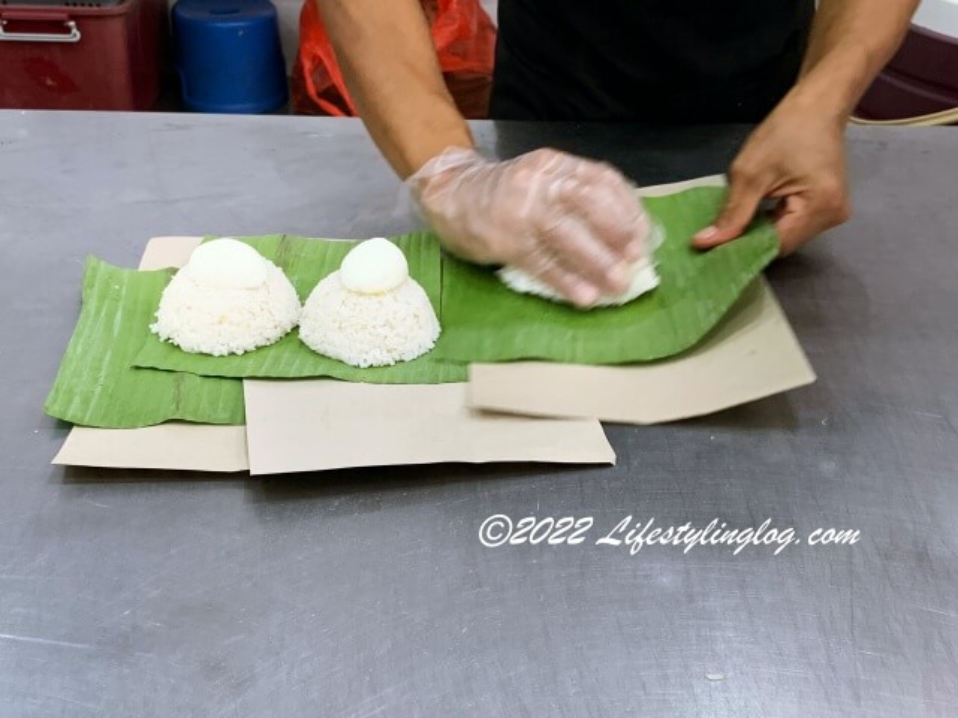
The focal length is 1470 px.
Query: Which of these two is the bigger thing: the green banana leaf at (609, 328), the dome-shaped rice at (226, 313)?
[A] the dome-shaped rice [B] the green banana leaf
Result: B
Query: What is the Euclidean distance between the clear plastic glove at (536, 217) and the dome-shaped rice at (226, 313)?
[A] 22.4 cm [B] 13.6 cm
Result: A
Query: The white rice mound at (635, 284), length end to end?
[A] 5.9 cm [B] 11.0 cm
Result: B
